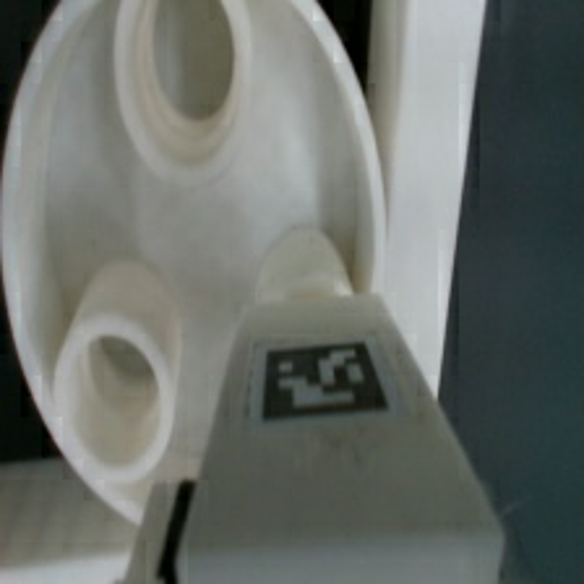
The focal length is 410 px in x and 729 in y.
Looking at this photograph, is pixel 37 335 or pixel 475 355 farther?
pixel 475 355

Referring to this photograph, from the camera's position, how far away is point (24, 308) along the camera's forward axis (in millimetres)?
113

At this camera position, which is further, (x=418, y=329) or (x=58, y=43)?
(x=418, y=329)

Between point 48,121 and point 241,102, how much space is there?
2.08 inches

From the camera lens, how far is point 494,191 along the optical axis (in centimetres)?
14.8

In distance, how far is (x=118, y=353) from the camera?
0.438 feet

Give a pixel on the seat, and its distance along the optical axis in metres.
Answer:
(79, 183), 0.121 metres

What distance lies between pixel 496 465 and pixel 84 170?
6.80 inches

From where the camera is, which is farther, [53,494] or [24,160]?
[53,494]

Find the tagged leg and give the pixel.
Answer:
(324, 392)

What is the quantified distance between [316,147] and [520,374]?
0.349 feet

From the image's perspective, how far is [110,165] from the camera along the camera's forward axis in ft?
0.399

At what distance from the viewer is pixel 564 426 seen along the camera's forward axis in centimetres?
18.0

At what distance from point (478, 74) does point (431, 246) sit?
0.146ft

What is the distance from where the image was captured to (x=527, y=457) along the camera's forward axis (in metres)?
0.182

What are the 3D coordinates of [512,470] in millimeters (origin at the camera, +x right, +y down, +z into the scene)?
(95, 46, 183)

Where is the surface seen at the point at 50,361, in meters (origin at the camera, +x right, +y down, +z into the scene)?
(-0.070, 0.012, 0.118)

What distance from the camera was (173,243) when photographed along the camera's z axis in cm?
13.0

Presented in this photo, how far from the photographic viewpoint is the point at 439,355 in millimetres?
126
